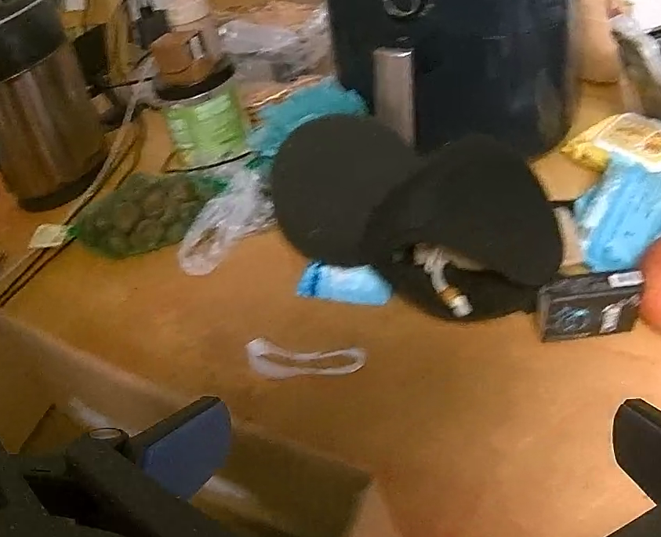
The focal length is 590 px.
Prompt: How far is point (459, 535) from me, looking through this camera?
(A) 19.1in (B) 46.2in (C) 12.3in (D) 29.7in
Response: (C) 12.3in

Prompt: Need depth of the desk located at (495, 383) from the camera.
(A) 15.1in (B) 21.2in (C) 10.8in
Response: (A) 15.1in

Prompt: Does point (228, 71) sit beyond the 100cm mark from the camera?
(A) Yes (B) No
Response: (B) No

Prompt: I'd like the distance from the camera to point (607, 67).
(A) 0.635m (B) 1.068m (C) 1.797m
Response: (A) 0.635m

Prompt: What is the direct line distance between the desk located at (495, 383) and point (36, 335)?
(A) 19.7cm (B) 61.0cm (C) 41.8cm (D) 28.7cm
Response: (D) 28.7cm

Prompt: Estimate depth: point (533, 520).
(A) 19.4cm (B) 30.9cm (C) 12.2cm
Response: (B) 30.9cm

